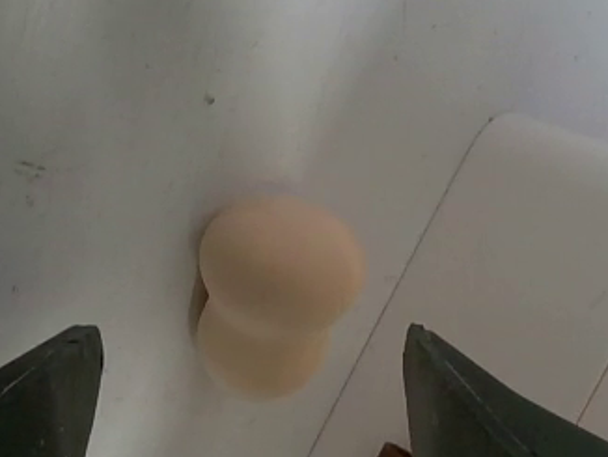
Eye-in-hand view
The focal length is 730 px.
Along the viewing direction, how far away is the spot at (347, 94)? Approx. 8.0 in
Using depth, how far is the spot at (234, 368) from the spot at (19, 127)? Approx. 3.1 in
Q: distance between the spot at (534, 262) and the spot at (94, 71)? Approx. 6.2 in
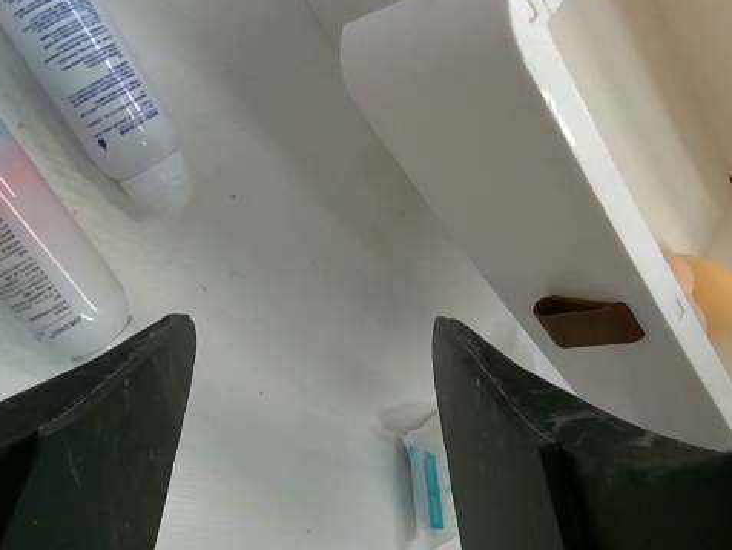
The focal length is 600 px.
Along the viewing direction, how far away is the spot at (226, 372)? Approx. 13.8 in
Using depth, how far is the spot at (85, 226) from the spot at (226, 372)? Approx. 4.5 in
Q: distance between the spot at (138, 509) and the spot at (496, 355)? Approx. 2.9 in
